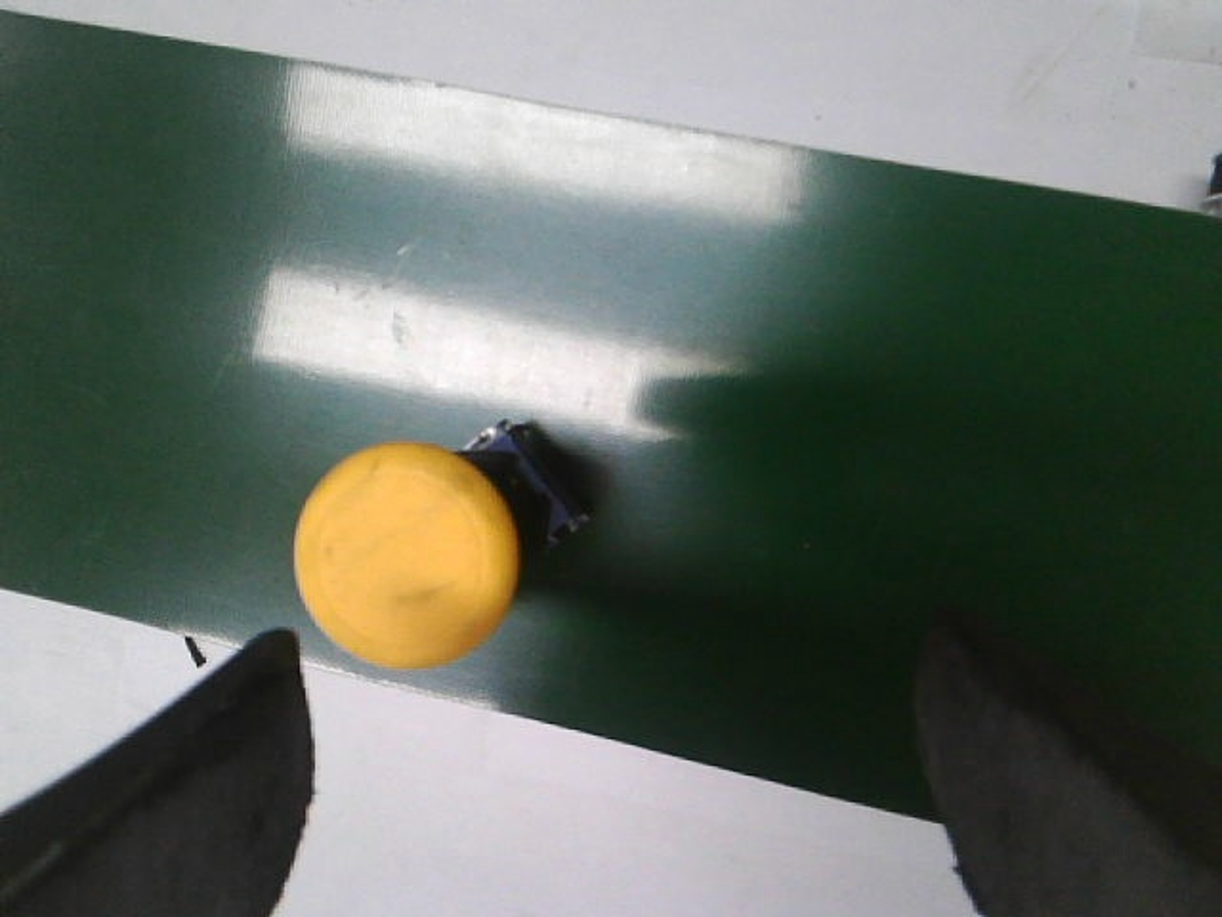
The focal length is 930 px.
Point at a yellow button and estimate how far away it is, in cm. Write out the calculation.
Pixel: (405, 553)
Endpoints: (294, 555), (518, 555)
Size in pixels = 518 − 294 = 224 px
Real size ≈ 3.6 cm
Distance = focal length × real size / size in pixels = 930 × 3.6 / 224 = 14.9 cm
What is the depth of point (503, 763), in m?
0.30
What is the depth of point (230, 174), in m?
0.23
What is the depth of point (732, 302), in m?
0.21
